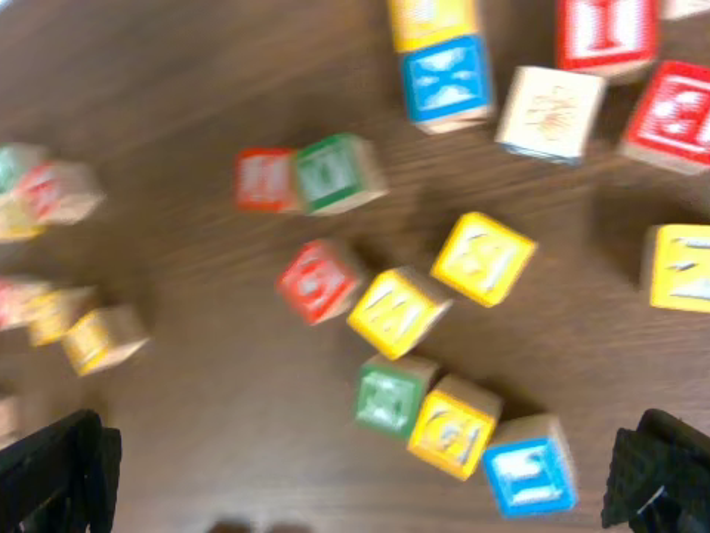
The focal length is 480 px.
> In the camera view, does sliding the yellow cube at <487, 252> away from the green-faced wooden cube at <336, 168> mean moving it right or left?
right
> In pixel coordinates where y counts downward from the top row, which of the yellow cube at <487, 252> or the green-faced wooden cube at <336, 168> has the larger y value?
the yellow cube
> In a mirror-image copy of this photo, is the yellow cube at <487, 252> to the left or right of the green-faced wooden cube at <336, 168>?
left
